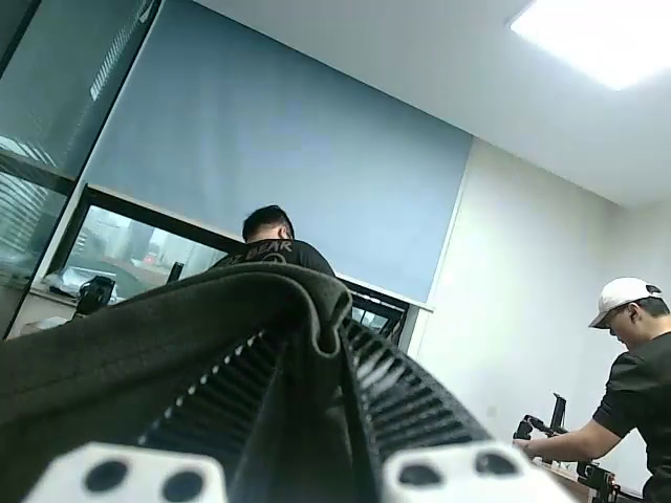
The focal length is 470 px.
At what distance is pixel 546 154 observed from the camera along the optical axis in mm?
2976

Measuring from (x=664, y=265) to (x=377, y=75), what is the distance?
2052mm

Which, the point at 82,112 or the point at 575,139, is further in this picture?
the point at 575,139

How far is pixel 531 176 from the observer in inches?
124.40

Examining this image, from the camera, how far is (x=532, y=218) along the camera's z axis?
313.8 cm

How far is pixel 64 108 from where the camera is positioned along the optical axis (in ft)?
6.90

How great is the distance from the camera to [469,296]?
2974 mm

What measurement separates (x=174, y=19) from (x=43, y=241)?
4.310ft

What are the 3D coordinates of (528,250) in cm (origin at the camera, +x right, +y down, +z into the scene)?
(130.1, 4.3, 311.7)

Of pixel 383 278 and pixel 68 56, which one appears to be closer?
pixel 68 56

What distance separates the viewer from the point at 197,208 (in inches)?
97.79

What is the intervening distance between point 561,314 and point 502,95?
1.51 meters

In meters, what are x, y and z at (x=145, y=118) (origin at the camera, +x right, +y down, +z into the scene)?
(-0.938, -0.639, 2.433)

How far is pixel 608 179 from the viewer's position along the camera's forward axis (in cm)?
302.3

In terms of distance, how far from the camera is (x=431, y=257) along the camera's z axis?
9.448ft

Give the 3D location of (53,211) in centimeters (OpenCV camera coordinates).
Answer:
(-133.6, -16.2, 232.1)

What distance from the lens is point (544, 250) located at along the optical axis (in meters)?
3.15

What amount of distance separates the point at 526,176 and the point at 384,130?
105.0 cm

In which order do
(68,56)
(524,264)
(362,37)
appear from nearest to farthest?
(68,56) < (362,37) < (524,264)

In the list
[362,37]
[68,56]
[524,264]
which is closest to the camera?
[68,56]

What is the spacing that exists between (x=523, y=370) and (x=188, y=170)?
236.2 cm

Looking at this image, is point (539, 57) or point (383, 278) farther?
point (383, 278)

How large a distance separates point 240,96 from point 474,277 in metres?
1.76
